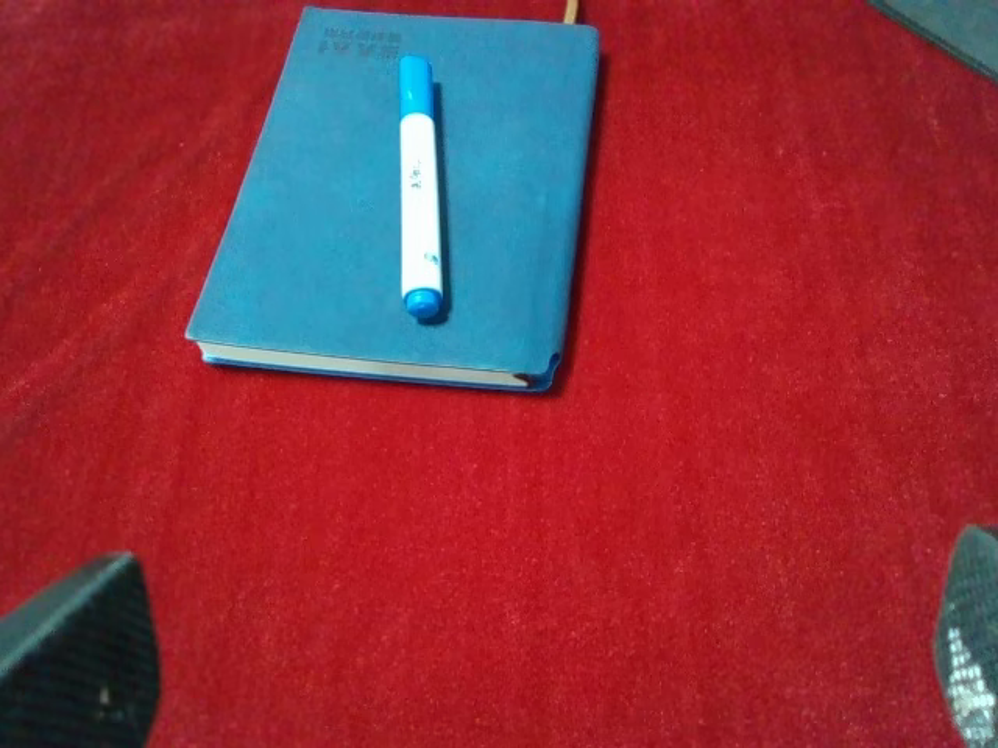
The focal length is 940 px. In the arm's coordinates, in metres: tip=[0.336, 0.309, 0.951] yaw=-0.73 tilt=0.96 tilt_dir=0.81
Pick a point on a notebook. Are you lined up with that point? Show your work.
Notebook: pixel (314, 234)
Going straight down, the gripper lands: below the picture
Error right in the picture ≈ -0.078 m
Error up in the picture ≈ 0.230 m
Picture right, in the arm's axes = (cos(yaw), sin(yaw)) = (cos(-0.73), sin(-0.73)) = (0.745, -0.667)
Picture up, in the arm's axes = (-sin(yaw), cos(yaw)) = (0.667, 0.745)
Move = error right * picture right + error up * picture up = -0.078 * (0.745, -0.667) + 0.230 * (0.667, 0.745) = (0.095, 0.223) m
Target = tip + move = (0.336, 0.309) + (0.095, 0.223) = (0.431, 0.532) m
Distance to move = sqrt(0.095^2 + 0.223^2) = 0.242 m
Lined up (within 0.02 m)? 0.242 >= 0.02, so no
